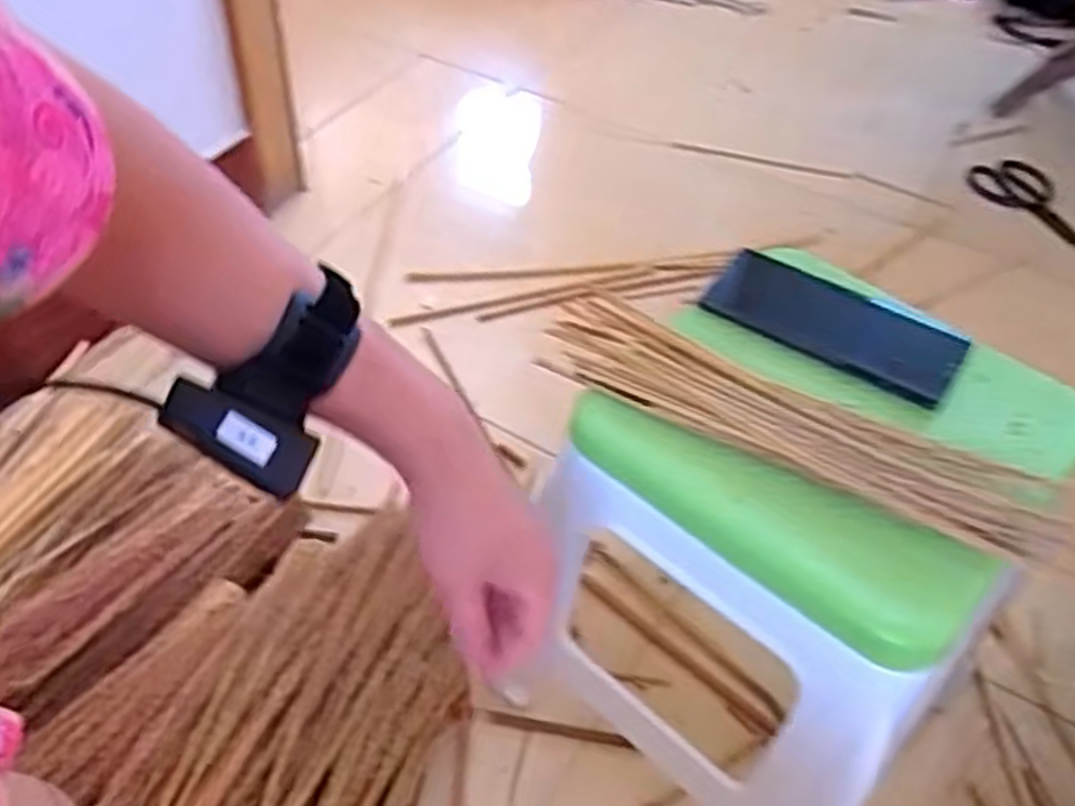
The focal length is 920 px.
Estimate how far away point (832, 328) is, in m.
0.590
